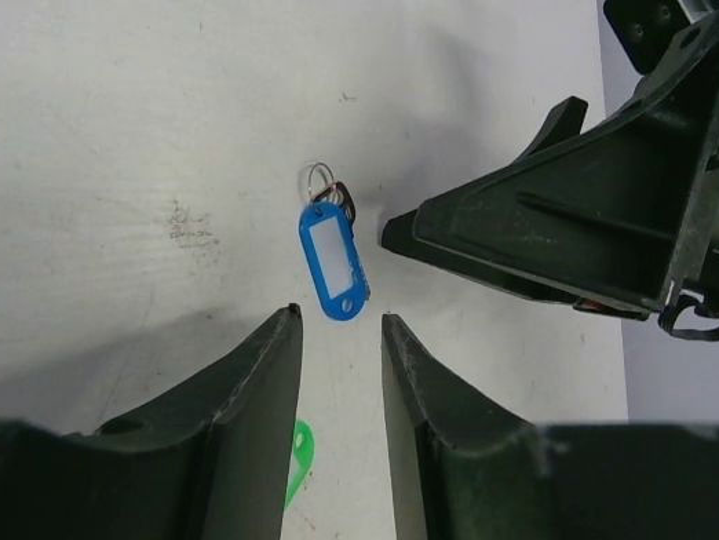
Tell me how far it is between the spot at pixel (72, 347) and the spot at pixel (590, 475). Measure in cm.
14 cm
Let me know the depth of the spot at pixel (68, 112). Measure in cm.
14 cm
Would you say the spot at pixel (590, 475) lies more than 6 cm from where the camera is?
No
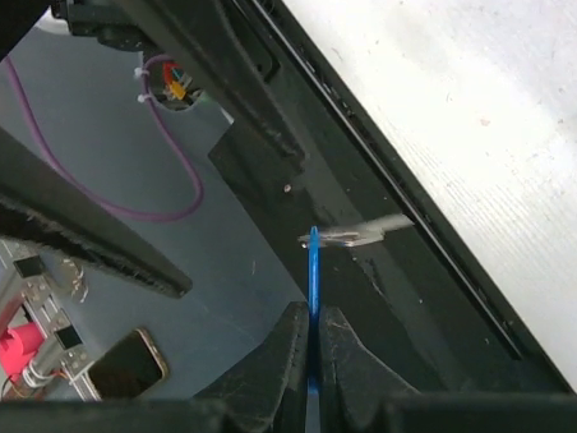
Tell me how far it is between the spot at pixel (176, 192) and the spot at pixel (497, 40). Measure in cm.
35 cm
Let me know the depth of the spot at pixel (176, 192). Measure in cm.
56 cm
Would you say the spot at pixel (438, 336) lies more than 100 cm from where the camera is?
No
